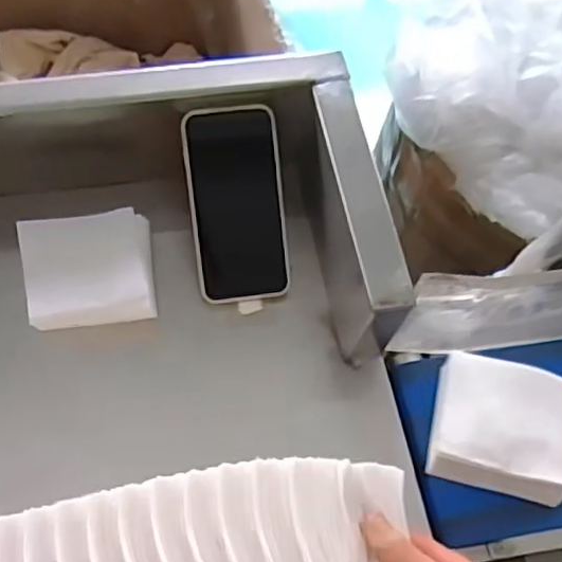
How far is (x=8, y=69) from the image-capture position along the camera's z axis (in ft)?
2.991

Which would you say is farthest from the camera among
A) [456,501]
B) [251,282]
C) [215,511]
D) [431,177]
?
[431,177]

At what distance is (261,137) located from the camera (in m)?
0.536

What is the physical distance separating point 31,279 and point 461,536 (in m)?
0.382

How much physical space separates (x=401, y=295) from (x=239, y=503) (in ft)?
0.580

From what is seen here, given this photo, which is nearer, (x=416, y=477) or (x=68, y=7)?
(x=416, y=477)

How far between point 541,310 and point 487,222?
1.394 ft

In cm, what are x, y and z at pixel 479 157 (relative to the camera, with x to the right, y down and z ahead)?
(27.6, -17.1, 94.2)

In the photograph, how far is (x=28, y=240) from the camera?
51.1 cm

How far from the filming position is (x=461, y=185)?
2.962 feet

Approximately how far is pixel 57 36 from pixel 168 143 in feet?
1.612

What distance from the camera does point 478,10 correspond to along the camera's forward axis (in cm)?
88.3

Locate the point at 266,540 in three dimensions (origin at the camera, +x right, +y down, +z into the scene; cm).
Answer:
(-0.9, 15.4, 37.6)

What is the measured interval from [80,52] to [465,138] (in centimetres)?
55.7

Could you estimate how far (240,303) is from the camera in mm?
544

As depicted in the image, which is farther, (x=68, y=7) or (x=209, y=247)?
(x=68, y=7)

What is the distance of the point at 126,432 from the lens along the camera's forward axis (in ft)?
1.713

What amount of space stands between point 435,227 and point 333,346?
513 mm

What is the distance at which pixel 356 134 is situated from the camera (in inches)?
20.17

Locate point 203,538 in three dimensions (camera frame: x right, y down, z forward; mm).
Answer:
(-45, 151, 371)

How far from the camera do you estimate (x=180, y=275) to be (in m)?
0.550

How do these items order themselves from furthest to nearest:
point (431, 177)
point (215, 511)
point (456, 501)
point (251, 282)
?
point (431, 177) → point (251, 282) → point (456, 501) → point (215, 511)
